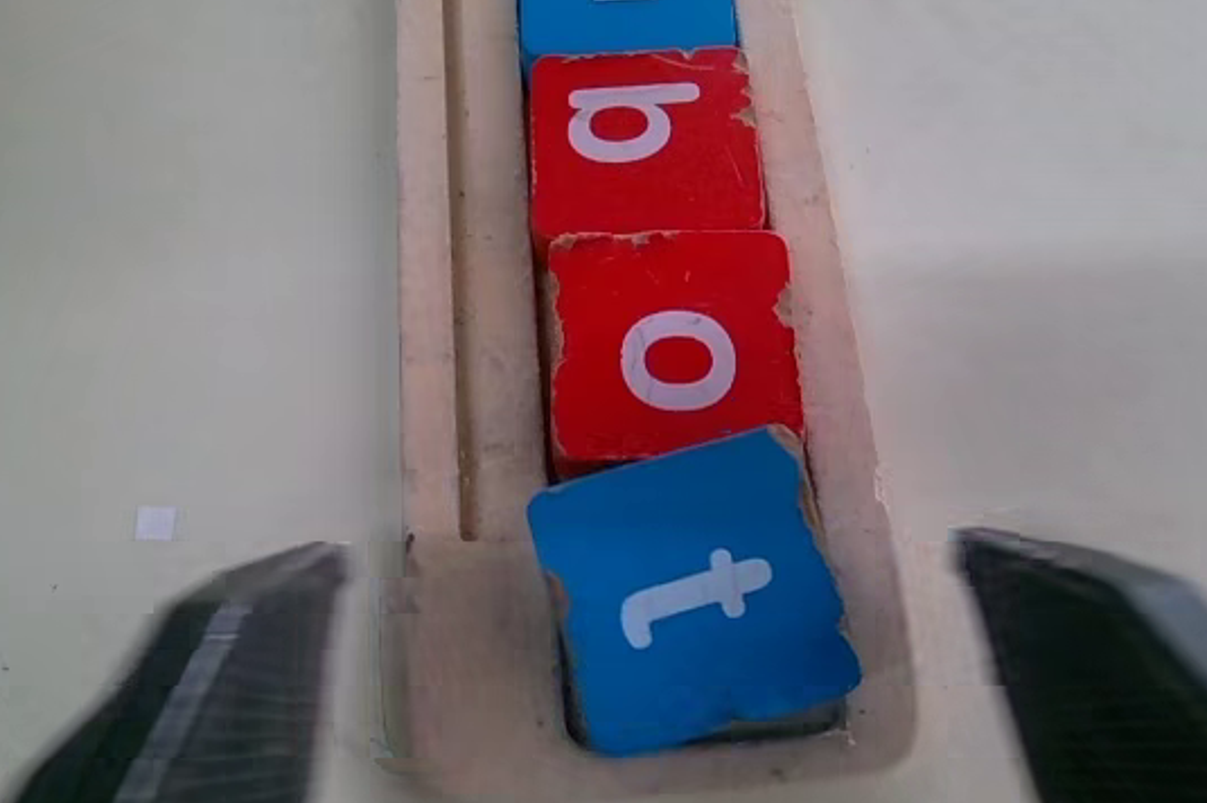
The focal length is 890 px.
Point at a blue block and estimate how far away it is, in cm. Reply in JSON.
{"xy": [700, 605], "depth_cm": 9.7}
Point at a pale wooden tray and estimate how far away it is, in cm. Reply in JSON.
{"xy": [474, 725], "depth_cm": 10.2}
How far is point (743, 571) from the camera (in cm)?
9.7
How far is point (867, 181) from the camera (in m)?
0.124
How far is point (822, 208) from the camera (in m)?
0.117
